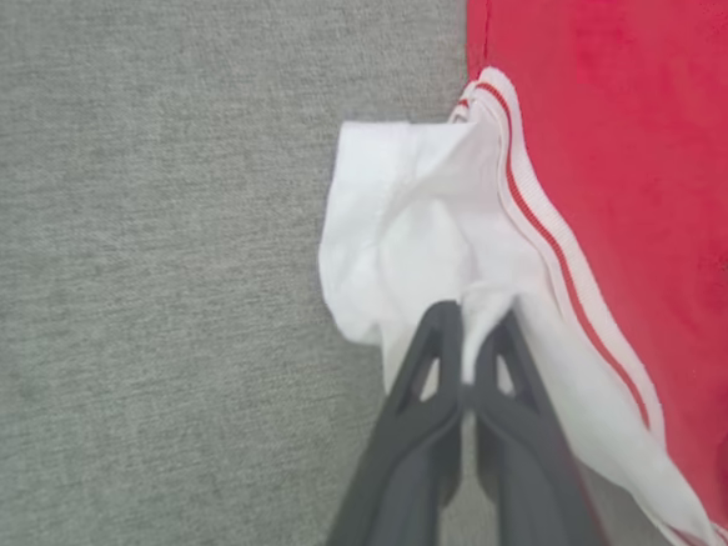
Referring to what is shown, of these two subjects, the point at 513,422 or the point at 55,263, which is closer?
the point at 513,422

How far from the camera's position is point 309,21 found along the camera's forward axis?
0.21 metres

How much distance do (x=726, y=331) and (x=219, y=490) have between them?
165mm

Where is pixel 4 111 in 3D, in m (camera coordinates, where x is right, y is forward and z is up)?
(-0.098, 0.189, 0.045)

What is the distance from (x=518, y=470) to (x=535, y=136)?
155 mm

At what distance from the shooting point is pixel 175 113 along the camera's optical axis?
0.19m

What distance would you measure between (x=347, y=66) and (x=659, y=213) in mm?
117

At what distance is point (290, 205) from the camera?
0.19 metres

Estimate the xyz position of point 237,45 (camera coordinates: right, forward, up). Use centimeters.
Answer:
(-3.8, 20.3, 7.1)

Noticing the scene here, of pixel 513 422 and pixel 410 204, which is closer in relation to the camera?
pixel 513 422

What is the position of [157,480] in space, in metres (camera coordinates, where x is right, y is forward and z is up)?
(-0.051, 0.168, -0.053)

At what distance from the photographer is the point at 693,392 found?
0.597ft

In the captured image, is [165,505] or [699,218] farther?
[699,218]

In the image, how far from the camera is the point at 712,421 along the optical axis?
0.597 ft

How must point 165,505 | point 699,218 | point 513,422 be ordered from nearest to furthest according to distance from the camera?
point 513,422
point 165,505
point 699,218

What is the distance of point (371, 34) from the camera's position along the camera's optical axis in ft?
0.69

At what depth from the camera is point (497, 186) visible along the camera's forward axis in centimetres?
19.2

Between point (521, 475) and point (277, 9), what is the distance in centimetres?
18.4

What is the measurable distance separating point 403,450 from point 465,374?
16 mm

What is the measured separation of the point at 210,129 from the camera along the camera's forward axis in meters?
0.19

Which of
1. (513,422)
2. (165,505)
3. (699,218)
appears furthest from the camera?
(699,218)

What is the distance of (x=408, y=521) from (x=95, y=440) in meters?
0.13

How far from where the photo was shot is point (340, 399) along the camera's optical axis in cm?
17.7
